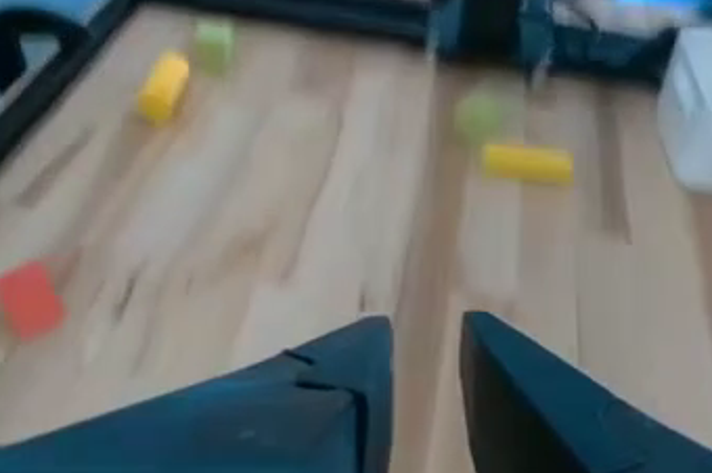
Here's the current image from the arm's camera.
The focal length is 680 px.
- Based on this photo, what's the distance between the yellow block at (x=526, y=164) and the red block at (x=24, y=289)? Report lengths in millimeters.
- 384 millimeters
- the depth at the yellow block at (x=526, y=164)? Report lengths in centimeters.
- 55.8 centimeters
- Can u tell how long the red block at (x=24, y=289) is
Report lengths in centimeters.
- 4.6 centimeters
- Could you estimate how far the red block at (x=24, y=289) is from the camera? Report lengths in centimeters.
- 42.8 centimeters
